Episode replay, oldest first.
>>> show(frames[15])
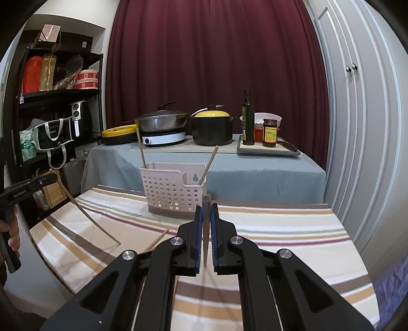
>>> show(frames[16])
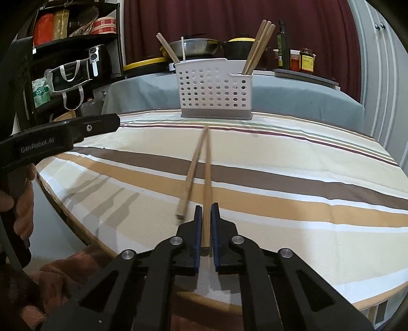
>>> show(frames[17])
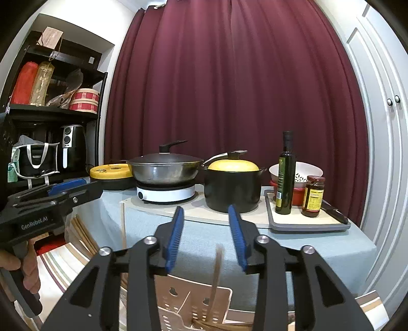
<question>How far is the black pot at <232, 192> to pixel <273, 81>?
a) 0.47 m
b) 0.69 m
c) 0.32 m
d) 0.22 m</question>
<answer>b) 0.69 m</answer>
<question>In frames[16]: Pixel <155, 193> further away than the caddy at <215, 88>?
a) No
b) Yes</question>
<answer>a) No</answer>
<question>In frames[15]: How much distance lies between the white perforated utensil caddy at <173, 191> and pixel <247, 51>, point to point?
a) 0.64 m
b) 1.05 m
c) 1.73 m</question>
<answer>b) 1.05 m</answer>
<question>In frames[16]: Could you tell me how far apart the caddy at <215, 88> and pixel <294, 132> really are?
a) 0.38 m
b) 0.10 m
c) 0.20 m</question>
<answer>c) 0.20 m</answer>
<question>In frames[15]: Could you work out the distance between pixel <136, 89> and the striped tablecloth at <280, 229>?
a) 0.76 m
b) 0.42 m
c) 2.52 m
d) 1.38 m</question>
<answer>d) 1.38 m</answer>
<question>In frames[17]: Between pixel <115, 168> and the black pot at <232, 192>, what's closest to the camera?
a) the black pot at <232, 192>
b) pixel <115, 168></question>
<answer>a) the black pot at <232, 192></answer>
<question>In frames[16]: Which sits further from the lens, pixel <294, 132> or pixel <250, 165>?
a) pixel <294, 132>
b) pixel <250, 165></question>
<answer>a) pixel <294, 132></answer>
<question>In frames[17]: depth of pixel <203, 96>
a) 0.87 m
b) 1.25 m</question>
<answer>a) 0.87 m</answer>
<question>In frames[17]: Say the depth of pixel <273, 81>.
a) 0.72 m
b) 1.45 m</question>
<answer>a) 0.72 m</answer>
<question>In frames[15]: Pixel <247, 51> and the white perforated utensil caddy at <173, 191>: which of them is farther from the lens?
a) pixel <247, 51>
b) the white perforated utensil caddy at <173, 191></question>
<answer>a) pixel <247, 51></answer>
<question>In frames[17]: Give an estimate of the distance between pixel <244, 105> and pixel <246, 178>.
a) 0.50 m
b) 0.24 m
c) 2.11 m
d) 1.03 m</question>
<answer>a) 0.50 m</answer>
